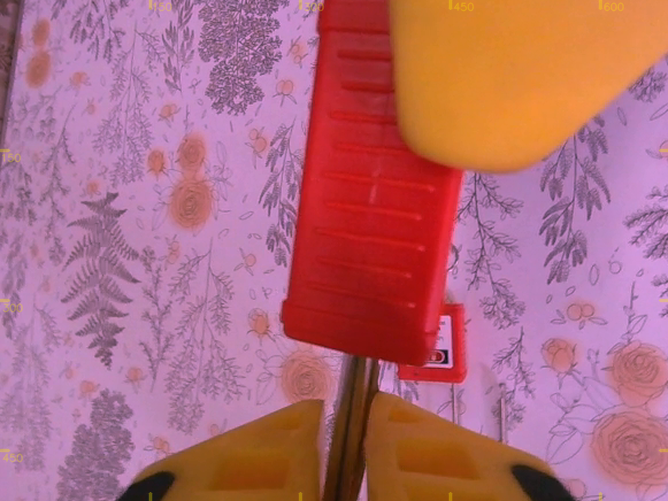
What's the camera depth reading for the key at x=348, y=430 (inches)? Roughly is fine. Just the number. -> 3
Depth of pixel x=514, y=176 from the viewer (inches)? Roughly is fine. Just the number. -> 11
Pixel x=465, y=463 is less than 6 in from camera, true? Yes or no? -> yes
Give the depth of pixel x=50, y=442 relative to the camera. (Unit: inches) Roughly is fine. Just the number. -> 16
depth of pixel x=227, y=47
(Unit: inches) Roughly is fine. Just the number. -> 15
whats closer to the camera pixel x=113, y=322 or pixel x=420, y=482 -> pixel x=420, y=482
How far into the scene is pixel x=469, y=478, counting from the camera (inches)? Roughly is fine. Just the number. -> 3
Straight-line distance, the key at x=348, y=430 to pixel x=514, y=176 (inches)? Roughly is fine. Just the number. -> 9
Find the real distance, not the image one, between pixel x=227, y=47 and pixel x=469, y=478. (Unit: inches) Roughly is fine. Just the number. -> 15
